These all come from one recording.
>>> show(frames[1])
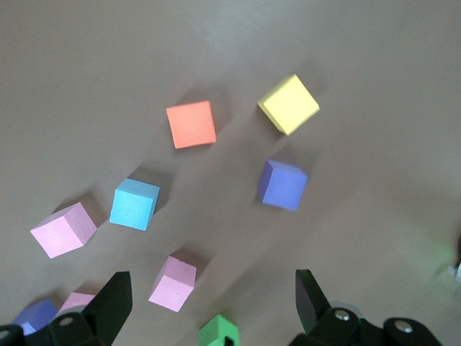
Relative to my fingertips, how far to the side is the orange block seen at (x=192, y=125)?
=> left 45 millimetres
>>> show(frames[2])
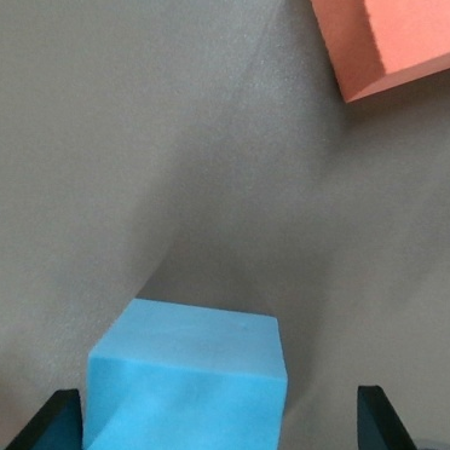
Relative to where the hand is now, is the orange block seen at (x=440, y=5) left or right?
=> right
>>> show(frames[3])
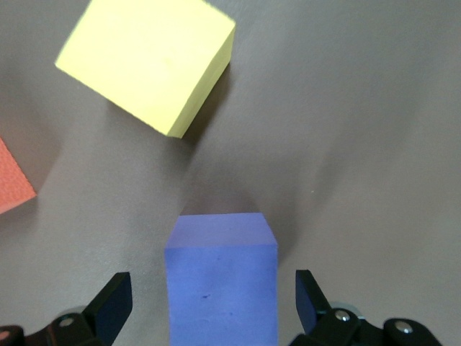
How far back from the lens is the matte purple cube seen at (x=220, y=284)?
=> about 143 millimetres
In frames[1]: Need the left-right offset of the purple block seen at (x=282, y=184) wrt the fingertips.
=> right 94 millimetres
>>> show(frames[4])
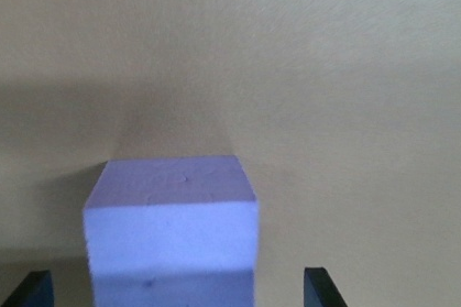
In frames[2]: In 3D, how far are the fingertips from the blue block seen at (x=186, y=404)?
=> about 26 millimetres
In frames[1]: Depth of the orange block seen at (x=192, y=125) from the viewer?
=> about 413 millimetres
